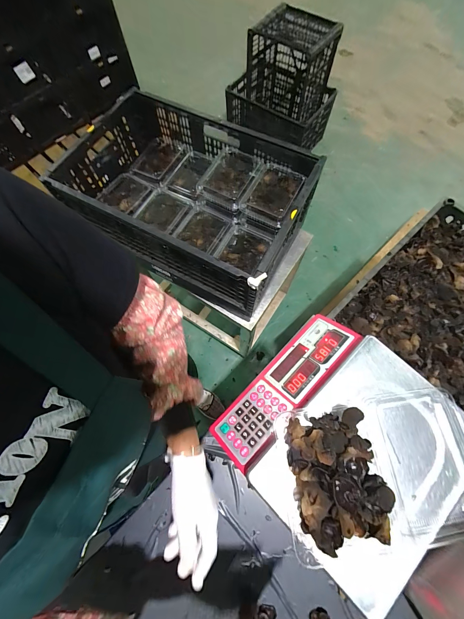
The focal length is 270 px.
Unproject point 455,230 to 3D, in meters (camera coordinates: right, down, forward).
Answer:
(0.636, -0.226, 0.758)

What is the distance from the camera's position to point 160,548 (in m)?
0.429

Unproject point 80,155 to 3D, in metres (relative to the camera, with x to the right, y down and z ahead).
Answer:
(-0.412, -0.420, 0.726)

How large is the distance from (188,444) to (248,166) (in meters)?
0.732

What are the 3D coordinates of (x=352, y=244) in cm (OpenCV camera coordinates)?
(68.6, -37.4, 152.4)

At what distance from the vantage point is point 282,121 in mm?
1647

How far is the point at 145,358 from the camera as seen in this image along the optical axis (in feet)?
1.236

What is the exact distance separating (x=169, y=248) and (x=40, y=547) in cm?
54.7

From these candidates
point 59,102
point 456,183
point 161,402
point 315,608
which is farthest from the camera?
point 59,102

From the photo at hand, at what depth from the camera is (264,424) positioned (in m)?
0.433

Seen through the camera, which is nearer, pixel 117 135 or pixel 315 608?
pixel 315 608

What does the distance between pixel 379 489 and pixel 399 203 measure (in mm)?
1650

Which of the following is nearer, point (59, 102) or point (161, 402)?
point (161, 402)

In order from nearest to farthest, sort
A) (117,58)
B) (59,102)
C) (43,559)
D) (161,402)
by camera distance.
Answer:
(43,559) < (161,402) < (59,102) < (117,58)

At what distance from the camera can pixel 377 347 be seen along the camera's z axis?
1.418ft

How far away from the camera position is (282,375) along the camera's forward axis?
47.6 centimetres

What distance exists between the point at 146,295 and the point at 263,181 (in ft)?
1.715

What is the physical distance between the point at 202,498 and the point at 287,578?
0.242m

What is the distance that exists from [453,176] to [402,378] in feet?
5.348

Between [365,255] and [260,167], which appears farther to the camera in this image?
[365,255]

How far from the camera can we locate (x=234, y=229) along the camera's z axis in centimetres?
76.3

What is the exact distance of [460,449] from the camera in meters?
0.381

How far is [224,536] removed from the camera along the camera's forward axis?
439 mm
